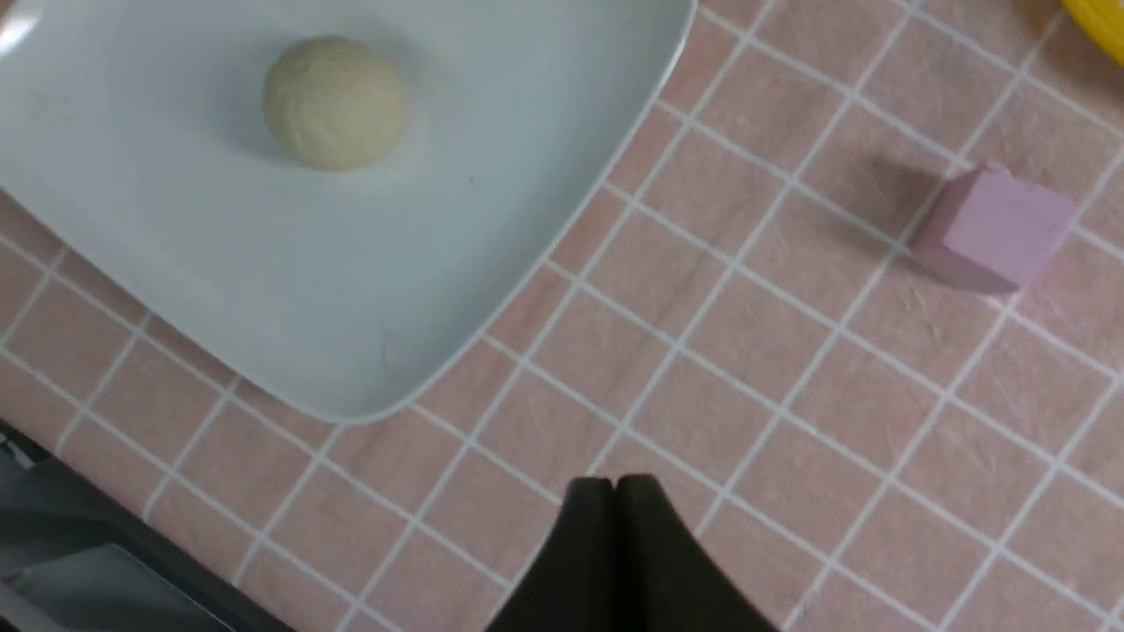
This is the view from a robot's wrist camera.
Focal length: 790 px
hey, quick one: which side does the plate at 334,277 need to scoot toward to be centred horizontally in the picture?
Right
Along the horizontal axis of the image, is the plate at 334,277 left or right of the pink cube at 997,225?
Left
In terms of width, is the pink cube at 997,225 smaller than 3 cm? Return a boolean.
False
